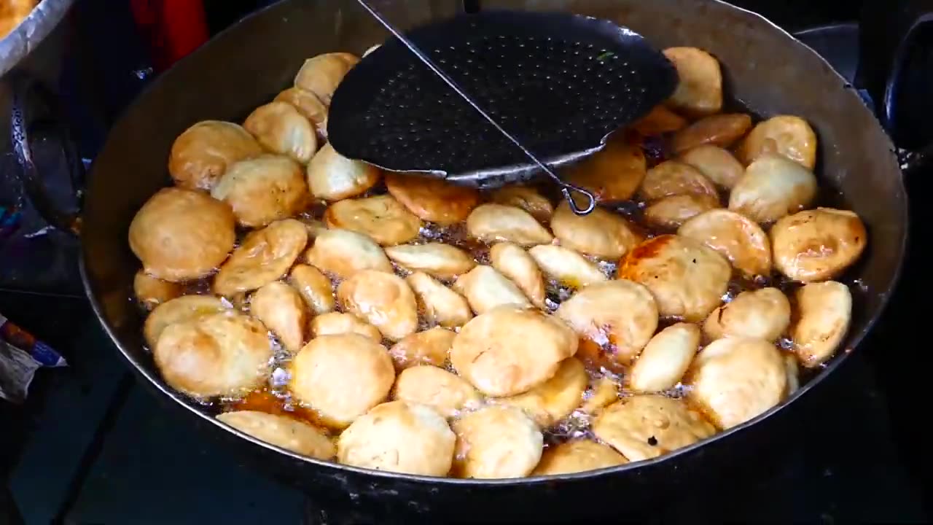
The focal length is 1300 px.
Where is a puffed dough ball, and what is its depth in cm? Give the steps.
Pixel: (512, 349)
Endpoints: (450, 361), (576, 338)
Apparent span = √((576 - 450)² + (361 - 338)²) = 128 px
Physical span ≈ 8.3 cm
Distance = focal length · physical span / apparent span = 1300 · 8.3 / 128 = 84.3 cm
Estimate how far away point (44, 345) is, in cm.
108.3
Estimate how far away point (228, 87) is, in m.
1.09
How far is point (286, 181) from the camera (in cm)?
98.5
